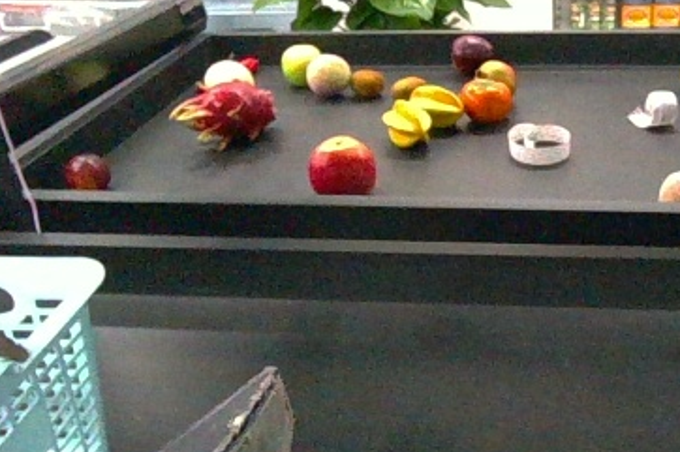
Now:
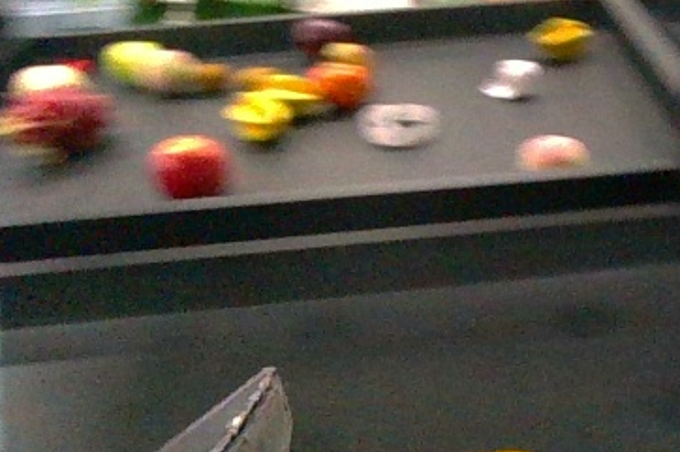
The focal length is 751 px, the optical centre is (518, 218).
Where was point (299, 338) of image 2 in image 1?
[427, 339]
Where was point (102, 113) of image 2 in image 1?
[268, 108]
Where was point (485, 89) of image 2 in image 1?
[624, 116]
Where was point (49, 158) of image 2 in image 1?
[220, 145]
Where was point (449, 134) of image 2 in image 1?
[586, 157]
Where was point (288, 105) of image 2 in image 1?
[434, 116]
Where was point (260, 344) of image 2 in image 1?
[389, 339]
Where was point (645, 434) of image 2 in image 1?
out of view
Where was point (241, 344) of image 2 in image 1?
[373, 337]
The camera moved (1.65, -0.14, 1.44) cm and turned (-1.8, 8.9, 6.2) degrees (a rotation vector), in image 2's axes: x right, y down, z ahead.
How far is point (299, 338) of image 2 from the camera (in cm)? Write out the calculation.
Same point in image 1: (427, 339)
Lens distortion: small
Corrected for the turn = (427, 339) rotated by (1.8, -8.9, -6.2) degrees = (319, 334)
Shift in x = 319 - 299 = 20 px
Pixels from centre = 319 - 518 = -199 px
Depth = (focal length * move right - pixels from centre * move ahead) / shift = (751 * 1.65 - (-199) * 1.44) / 20 = (1239.15 - (-286.56)) / 20 = 1525.71 / 20 = 76.3 cm
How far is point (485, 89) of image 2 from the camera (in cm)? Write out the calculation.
Same point in image 1: (624, 116)
Lens distortion: small
Corrected for the turn = (624, 116) rotated by (1.8, -8.9, -6.2) degrees = (494, 88)
Shift in x = 494 - 485 = 9 px, too small to triangulate
Depth by eye ~ 128.2 cm
